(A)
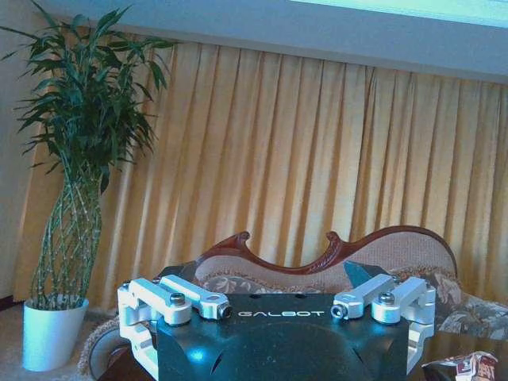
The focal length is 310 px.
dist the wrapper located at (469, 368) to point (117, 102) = 1.88 metres
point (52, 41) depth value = 1.80 metres
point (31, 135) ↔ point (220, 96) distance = 1.52 metres
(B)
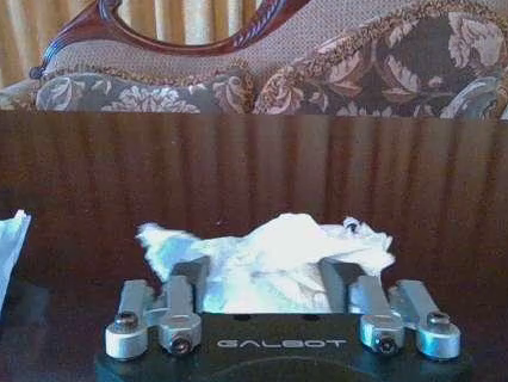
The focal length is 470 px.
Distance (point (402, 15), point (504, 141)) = 0.99 metres
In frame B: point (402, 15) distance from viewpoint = 1.28 metres
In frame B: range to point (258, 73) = 1.50 metres
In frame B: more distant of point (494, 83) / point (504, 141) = point (494, 83)
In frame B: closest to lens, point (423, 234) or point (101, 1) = point (423, 234)
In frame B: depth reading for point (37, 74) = 1.69 metres
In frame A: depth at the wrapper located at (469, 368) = 0.50 metres
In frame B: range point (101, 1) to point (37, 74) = 0.37 metres
